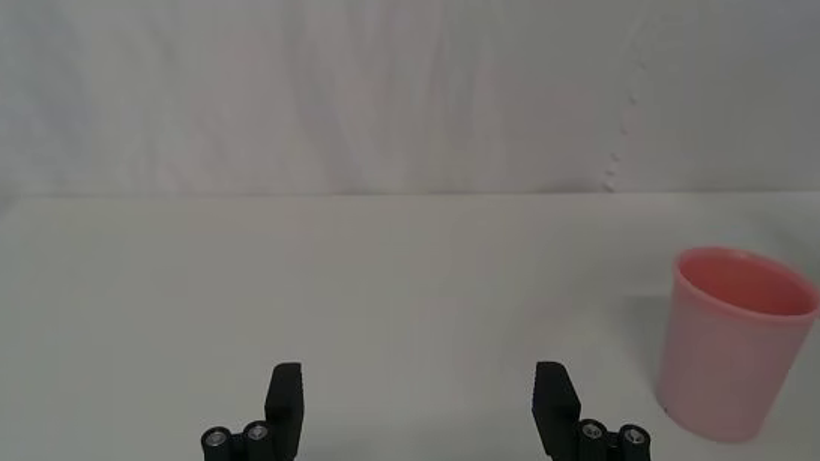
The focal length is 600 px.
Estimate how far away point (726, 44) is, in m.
0.57
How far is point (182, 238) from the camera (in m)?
0.52
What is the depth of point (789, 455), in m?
0.32
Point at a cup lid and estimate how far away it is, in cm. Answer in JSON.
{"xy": [735, 340], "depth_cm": 29.9}
